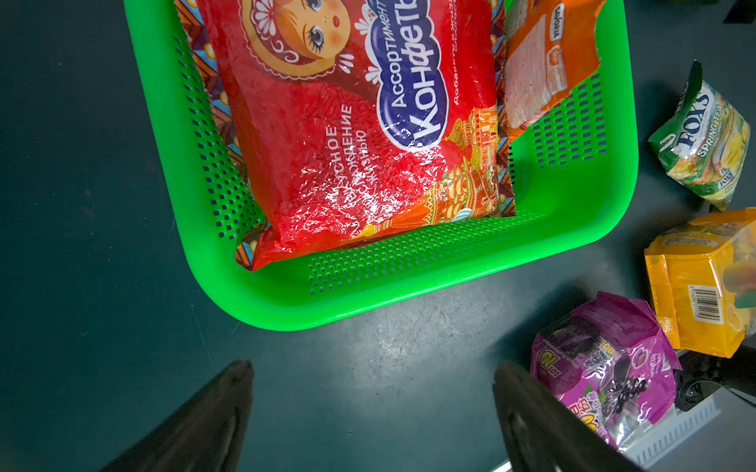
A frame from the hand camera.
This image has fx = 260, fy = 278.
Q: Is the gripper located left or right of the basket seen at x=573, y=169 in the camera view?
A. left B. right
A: A
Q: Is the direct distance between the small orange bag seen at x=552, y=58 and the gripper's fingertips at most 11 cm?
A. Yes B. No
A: B
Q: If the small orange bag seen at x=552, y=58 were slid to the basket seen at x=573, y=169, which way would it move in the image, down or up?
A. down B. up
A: A
